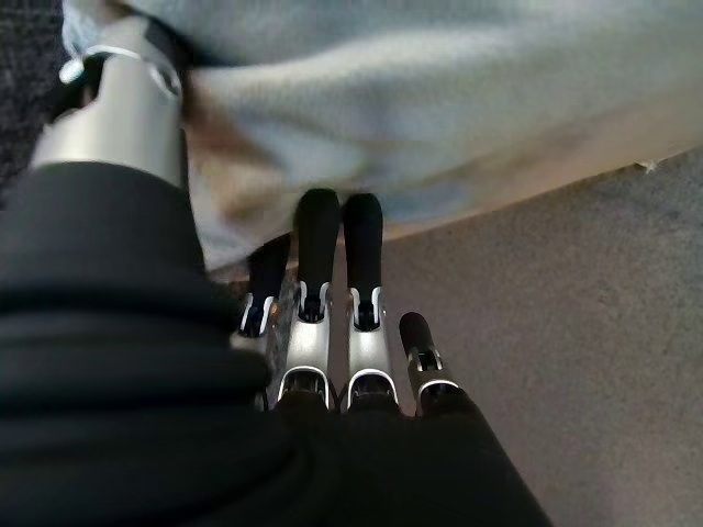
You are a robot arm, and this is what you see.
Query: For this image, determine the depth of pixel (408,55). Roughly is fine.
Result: 10 cm
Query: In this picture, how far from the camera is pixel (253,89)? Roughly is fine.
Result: 10 cm
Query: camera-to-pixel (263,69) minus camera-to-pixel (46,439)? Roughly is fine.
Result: 6 cm
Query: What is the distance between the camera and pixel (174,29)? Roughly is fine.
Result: 9 cm
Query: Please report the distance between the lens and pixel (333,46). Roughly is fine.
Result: 10 cm
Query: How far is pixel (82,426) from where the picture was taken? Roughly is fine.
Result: 4 cm
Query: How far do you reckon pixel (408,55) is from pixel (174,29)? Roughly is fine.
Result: 6 cm
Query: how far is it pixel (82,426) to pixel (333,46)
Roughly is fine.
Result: 10 cm
